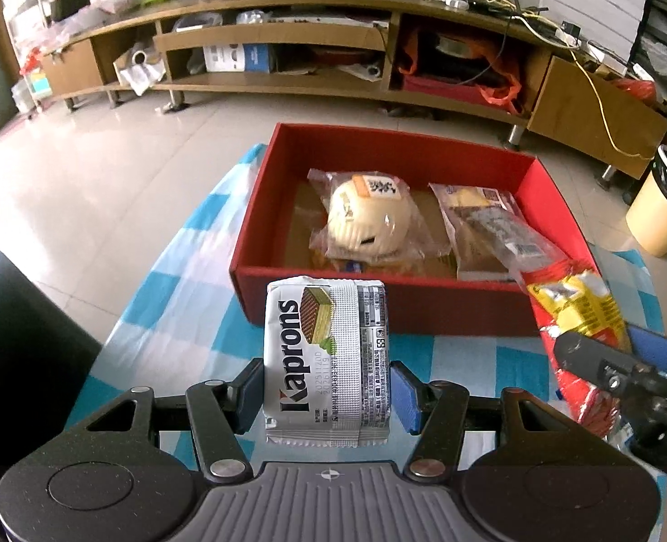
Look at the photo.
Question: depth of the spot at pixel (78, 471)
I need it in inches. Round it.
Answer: 2 inches

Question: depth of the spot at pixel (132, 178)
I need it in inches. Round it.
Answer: 31 inches

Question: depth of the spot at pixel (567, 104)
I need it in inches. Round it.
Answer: 25 inches

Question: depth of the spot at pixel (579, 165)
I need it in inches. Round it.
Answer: 35 inches

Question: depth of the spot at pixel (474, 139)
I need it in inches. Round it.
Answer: 36 inches

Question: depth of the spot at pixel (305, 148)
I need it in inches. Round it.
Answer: 13 inches

